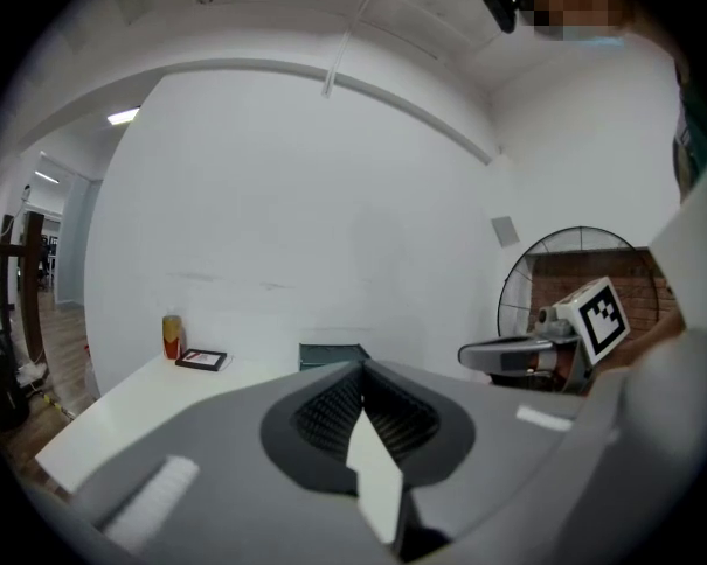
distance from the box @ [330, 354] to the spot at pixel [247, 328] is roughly 30.7 centimetres
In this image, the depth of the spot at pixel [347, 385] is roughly 8.9 centimetres.
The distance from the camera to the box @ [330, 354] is 58.6 centimetres.
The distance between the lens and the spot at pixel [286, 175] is 57.9 centimetres.
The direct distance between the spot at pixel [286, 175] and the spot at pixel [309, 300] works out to 48.0 centimetres.
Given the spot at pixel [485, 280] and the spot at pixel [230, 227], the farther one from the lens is the spot at pixel [485, 280].
